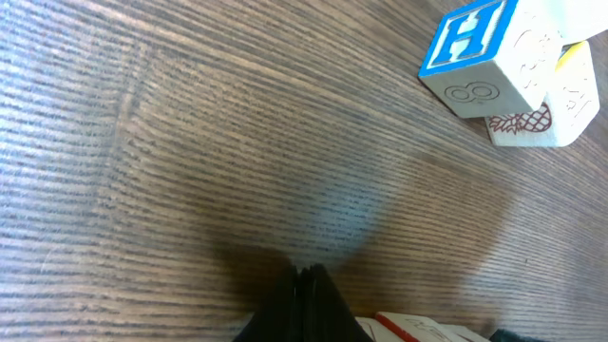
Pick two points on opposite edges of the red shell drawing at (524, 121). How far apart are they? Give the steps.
Actual span ≈ 2.3 cm
Edge pixels: (493, 130), (550, 115)
Apparent span = √((550 - 493)² + (130 - 115)²) = 59 px
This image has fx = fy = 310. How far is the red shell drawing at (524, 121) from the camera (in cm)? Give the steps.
Depth = focal length · actual span / apparent span = 310 · 2.3 / 59 = 12.1 cm
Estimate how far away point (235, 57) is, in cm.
8.6
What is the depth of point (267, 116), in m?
0.092
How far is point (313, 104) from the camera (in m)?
0.099
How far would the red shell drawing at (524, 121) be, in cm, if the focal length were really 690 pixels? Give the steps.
Depth = focal length · actual span / apparent span = 690 · 2.3 / 59 = 26.9 cm
